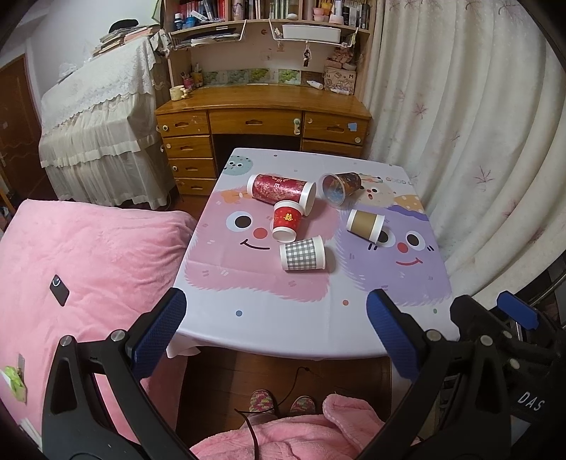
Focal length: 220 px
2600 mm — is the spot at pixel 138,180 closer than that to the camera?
Yes.
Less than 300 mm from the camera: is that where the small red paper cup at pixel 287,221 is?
No.
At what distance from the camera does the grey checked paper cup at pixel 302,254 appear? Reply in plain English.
The distance from the camera to the grey checked paper cup at pixel 302,254 is 446 mm.
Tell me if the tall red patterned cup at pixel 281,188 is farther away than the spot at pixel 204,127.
No.
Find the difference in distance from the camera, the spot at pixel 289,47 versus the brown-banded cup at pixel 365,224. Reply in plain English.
The front-to-back separation from the brown-banded cup at pixel 365,224 back to the spot at pixel 289,47 is 711 mm.
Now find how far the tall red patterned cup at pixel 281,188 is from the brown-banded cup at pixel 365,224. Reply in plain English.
Between the brown-banded cup at pixel 365,224 and the tall red patterned cup at pixel 281,188, the distance is 236 mm.
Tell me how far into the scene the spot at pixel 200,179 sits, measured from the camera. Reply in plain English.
The spot at pixel 200,179 is at a depth of 1436 mm.
